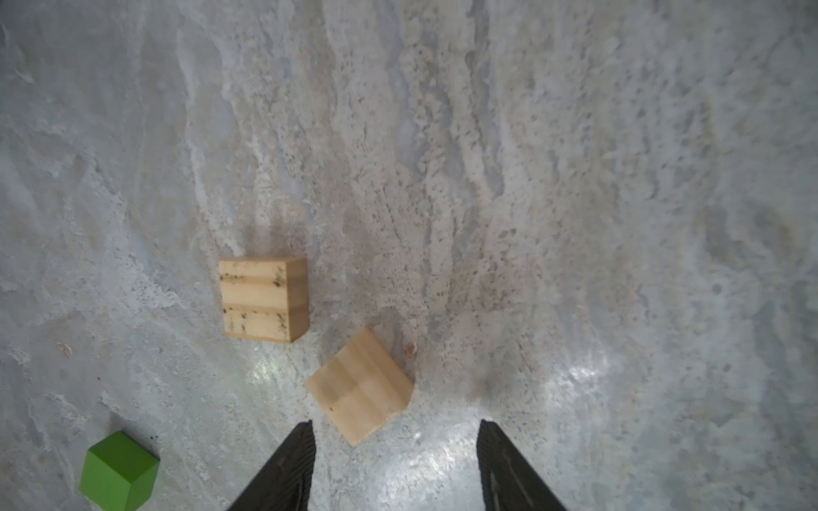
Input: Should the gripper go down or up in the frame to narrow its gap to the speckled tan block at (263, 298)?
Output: up
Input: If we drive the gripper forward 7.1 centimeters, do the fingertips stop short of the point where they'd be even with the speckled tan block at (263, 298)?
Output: no
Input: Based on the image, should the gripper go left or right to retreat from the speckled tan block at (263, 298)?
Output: right
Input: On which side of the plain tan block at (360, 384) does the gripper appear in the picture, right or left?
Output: right
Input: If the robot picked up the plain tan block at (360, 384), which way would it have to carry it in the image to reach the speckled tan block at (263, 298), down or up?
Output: up
